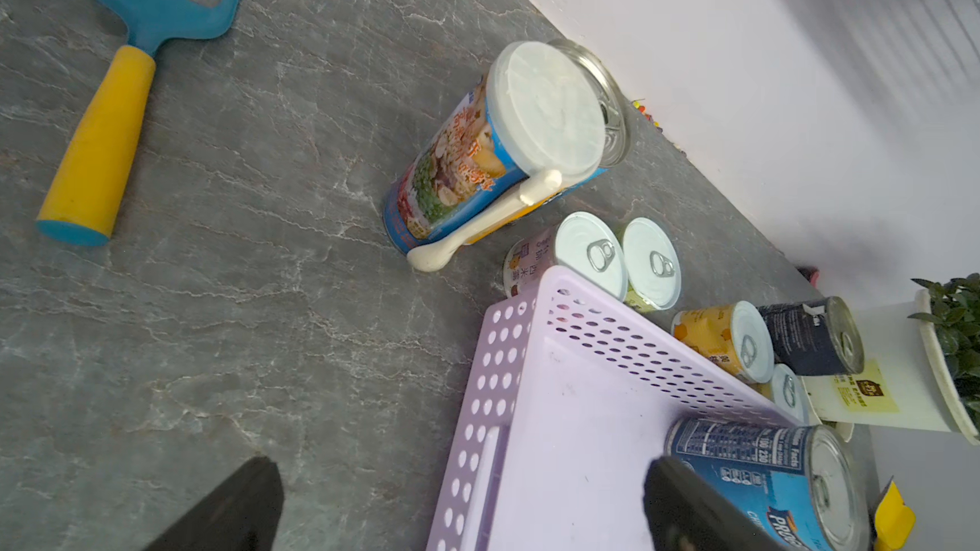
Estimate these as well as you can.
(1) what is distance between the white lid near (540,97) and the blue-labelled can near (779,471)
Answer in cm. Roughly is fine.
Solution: About 31 cm.
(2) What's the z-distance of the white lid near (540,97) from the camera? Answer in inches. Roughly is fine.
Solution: About 7 in.
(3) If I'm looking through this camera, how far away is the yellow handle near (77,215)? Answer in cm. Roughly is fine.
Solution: About 17 cm.
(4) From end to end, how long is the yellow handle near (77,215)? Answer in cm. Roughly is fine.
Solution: About 10 cm.
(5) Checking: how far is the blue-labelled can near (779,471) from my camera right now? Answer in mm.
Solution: About 282 mm.
